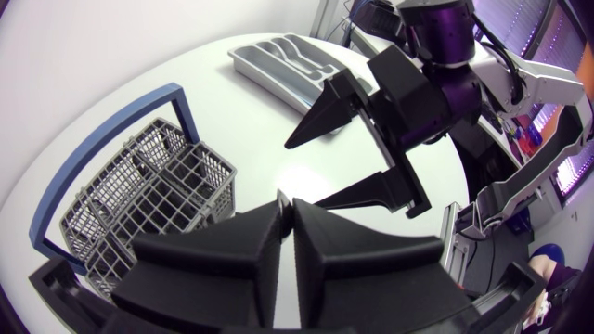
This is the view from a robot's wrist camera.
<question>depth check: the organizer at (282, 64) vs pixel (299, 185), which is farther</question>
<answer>the organizer at (282, 64)</answer>
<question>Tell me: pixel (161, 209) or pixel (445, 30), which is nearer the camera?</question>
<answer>pixel (445, 30)</answer>
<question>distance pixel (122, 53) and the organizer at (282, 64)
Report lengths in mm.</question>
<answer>approx. 455 millimetres</answer>
